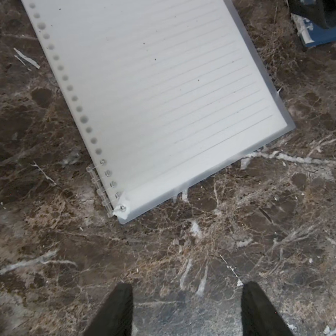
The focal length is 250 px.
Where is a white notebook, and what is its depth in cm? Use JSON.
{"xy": [141, 50], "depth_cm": 23.5}
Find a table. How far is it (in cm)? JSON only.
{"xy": [334, 242], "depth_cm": 24.2}
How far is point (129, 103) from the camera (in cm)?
22.5
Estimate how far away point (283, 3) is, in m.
0.277
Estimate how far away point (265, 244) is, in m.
0.229
